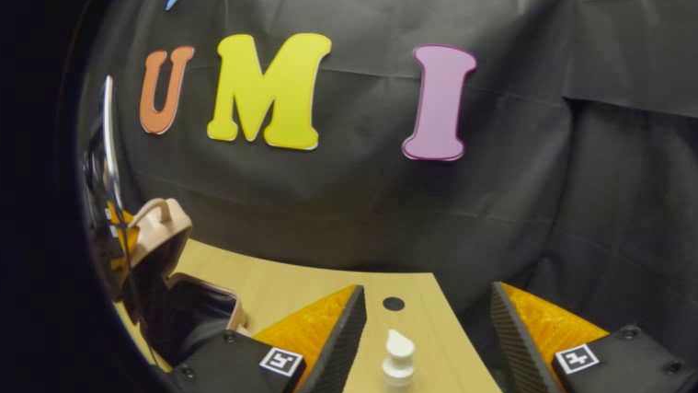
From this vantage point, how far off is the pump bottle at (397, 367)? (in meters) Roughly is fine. Roughly 0.33 m.
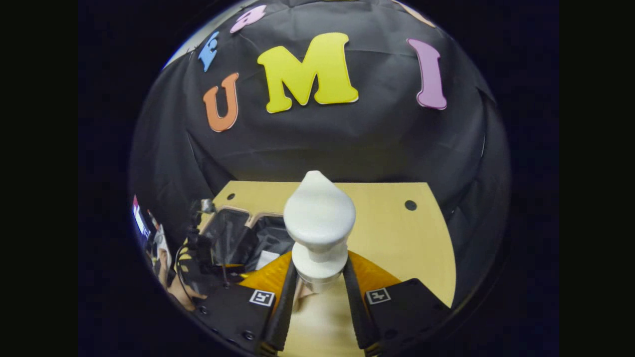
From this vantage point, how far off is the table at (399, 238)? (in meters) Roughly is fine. Roughly 0.42 m.
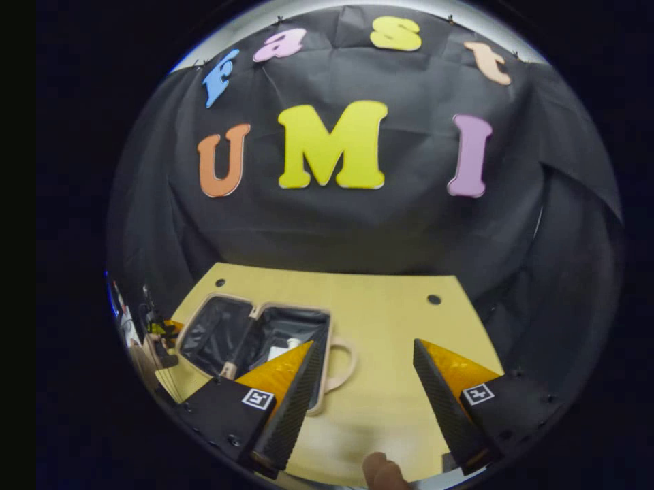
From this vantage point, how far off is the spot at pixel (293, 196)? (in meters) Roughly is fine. Roughly 0.76 m.
